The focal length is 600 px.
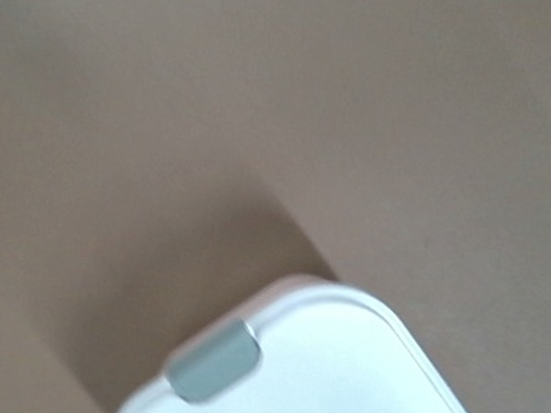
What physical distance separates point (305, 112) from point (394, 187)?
10.4 centimetres

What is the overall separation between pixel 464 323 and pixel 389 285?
8.3 cm

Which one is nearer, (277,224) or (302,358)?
(302,358)

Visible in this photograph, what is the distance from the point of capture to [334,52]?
0.526 meters

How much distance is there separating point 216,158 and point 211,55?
87 mm

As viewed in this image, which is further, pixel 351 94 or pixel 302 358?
pixel 351 94

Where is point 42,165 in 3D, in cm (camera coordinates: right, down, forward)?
(-20.8, -3.6, 51.6)

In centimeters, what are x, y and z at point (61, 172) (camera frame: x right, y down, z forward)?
(-19.1, -3.1, 51.8)

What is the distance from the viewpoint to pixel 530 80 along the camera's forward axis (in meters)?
0.545

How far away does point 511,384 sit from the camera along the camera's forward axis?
1.917 feet

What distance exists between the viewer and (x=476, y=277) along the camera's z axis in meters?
0.566

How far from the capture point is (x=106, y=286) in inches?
21.08

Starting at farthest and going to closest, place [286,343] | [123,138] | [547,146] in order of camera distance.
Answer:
1. [547,146]
2. [123,138]
3. [286,343]

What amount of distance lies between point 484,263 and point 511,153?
0.333 ft

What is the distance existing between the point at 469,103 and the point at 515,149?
0.194ft

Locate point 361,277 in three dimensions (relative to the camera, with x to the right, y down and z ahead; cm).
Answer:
(7.9, 6.7, 55.6)

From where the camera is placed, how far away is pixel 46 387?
0.543m

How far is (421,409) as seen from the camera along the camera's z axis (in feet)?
1.345

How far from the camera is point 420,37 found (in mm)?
531

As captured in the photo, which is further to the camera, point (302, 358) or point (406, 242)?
point (406, 242)

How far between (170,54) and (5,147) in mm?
168

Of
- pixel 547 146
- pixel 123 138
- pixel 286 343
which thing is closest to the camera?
pixel 286 343

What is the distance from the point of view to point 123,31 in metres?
0.508
